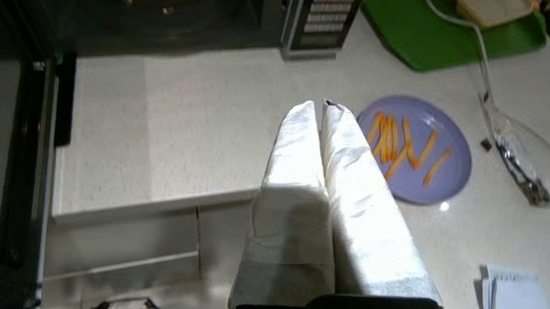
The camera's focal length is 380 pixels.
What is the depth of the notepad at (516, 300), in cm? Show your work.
Real span ≈ 10.1 cm
Opposite edges: (476, 299), (548, 301)
Span in the image = sqrt((548 - 476)^2 + (301 - 299)^2) = 72 px
Depth = focal length * real span / span in the image = 380 * 10.1 / 72 = 53.3 cm
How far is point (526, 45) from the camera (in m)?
0.783
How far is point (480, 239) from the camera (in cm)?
57.0
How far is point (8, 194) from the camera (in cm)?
41.3
